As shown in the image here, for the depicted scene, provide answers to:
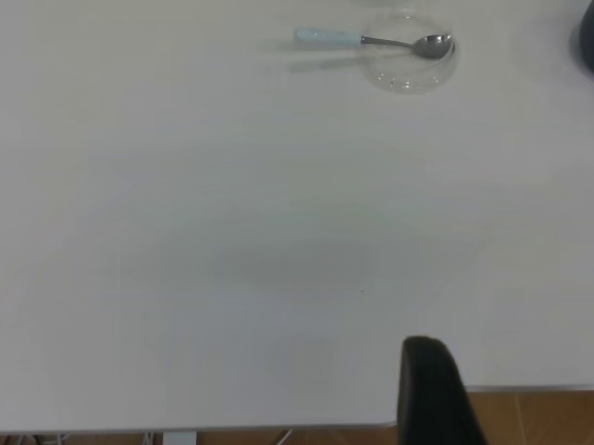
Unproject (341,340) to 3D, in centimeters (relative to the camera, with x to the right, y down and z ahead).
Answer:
(3.2, 8.5, 46.2)

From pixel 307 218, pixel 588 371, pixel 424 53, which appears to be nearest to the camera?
pixel 588 371

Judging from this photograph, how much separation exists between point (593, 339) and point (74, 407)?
36.6cm

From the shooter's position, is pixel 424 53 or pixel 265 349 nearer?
pixel 265 349

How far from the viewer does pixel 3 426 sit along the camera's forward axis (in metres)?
0.439

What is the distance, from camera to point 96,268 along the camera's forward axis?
1.606ft

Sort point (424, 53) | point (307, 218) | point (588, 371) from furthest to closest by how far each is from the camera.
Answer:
1. point (424, 53)
2. point (307, 218)
3. point (588, 371)

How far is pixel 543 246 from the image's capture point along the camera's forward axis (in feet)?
1.621

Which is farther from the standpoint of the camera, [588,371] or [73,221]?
[73,221]

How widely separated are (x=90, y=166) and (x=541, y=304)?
0.367 metres

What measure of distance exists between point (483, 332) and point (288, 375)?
143 millimetres

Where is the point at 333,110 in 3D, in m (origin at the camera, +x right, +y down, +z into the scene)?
(0.031, -0.095, 0.552)

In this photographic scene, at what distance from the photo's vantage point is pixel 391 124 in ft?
1.790

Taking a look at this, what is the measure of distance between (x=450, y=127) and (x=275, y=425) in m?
0.282

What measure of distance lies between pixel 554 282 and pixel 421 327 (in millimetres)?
107

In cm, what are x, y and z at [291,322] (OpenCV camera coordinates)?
(-0.4, 7.3, 46.9)

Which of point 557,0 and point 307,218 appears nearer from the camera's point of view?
point 307,218

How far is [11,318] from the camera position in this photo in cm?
47.3

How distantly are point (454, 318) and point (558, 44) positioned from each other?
280 mm

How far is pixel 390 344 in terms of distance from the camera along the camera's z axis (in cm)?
45.9

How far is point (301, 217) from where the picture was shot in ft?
1.665

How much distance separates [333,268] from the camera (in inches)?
19.18

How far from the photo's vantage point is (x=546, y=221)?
504mm
